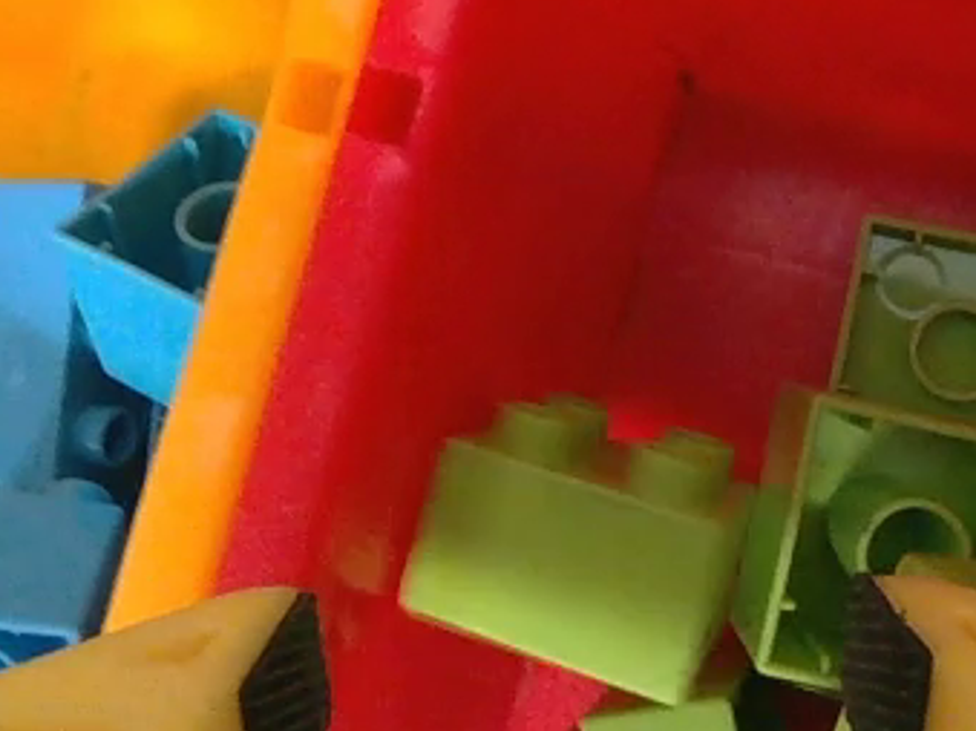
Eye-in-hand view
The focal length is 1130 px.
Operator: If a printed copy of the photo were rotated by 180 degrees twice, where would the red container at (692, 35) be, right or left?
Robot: right
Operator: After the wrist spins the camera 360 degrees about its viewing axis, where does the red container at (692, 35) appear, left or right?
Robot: right
